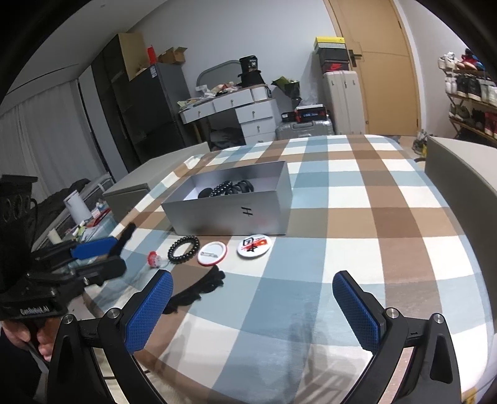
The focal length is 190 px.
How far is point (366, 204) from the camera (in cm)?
24.4
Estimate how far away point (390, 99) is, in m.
1.440
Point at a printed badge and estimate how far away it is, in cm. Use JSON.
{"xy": [253, 245], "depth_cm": 22.9}
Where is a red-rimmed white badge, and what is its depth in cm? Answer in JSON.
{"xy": [213, 253], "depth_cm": 24.2}
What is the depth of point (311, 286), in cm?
17.0
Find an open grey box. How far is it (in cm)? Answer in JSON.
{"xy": [230, 218], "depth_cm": 24.7}
